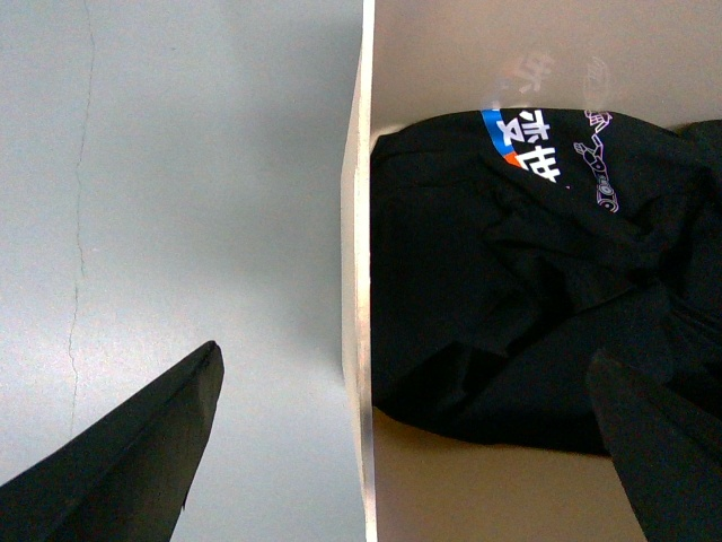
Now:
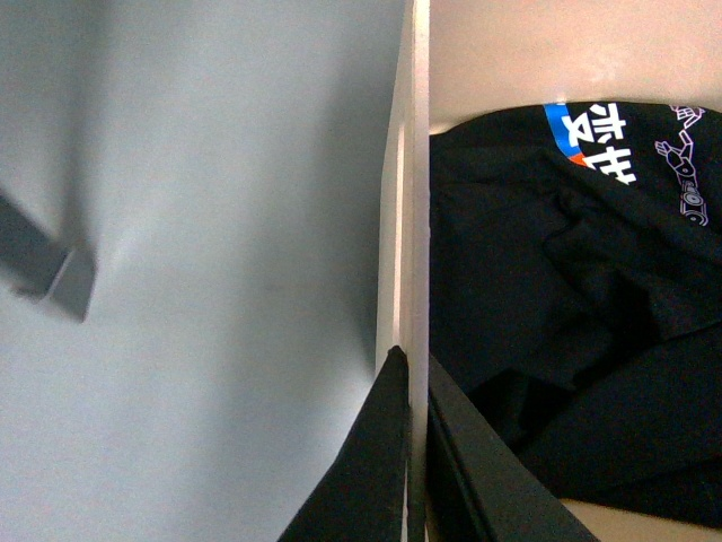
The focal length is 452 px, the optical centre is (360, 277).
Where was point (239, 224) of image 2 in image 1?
[170, 166]
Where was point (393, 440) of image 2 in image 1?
on the gripper
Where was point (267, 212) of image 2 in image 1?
[202, 153]
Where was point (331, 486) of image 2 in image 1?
on the gripper
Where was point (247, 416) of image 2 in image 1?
hidden
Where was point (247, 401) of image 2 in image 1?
hidden
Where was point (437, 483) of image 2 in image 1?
on the gripper
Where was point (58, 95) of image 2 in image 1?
out of view
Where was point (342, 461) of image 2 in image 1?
on the gripper
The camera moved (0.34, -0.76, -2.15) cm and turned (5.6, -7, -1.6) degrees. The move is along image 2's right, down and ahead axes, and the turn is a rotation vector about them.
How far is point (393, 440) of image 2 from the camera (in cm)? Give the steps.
Match in image 1: it moves with the camera, so can't triangulate
Depth: about 7.0 cm
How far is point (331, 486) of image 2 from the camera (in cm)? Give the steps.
Match in image 1: it moves with the camera, so can't triangulate
Depth: about 6.2 cm
